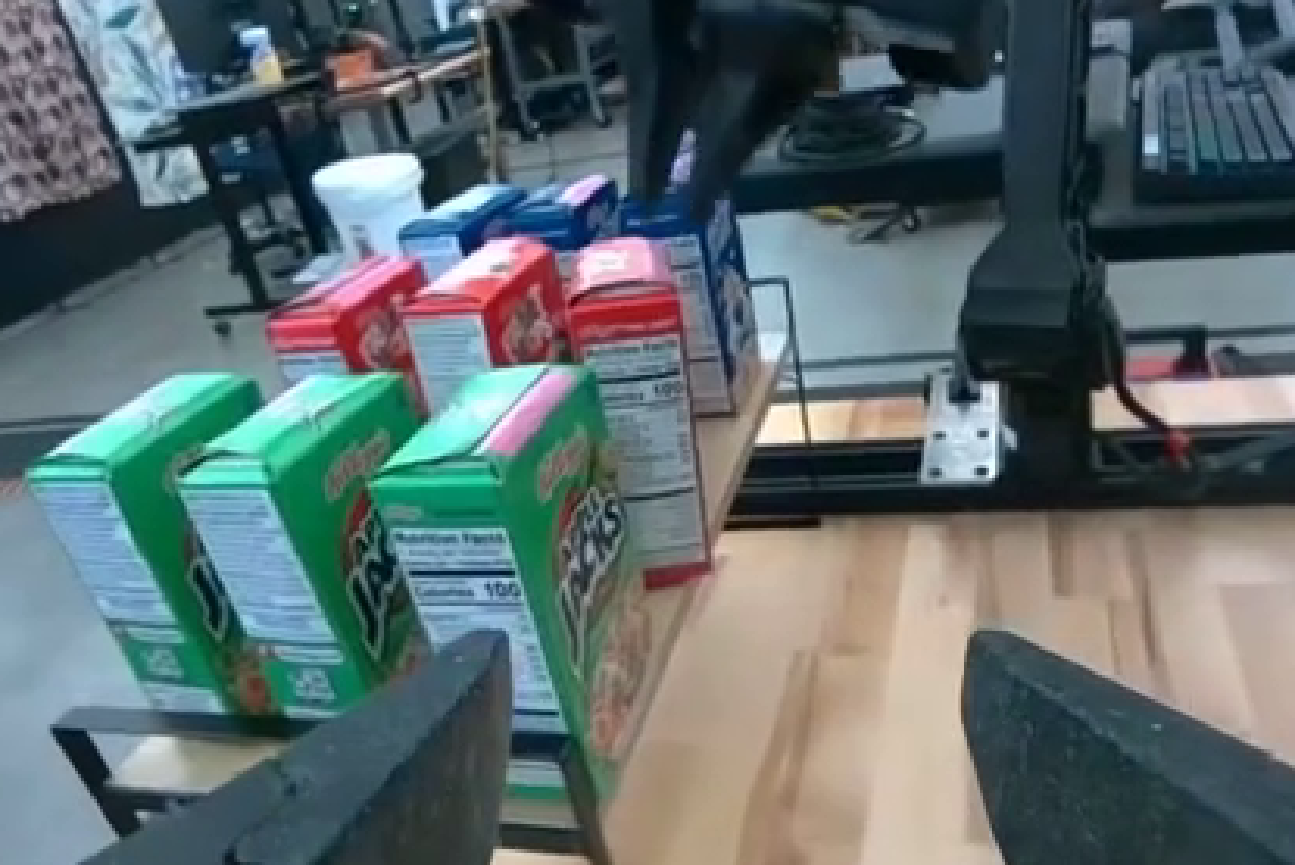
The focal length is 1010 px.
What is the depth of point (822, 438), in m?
0.798
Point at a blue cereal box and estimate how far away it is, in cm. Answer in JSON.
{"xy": [447, 232], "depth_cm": 53.4}
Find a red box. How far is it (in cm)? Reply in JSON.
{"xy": [485, 316], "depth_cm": 40.0}
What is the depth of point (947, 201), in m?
1.016
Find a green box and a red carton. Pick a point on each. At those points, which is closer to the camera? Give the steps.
Green box: at (101, 482), depth: about 32.2 cm
Red carton: at (628, 335), depth: about 36.4 cm
Compare the depths: 32.2 < 36.4
Answer: green box
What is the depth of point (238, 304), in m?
4.722
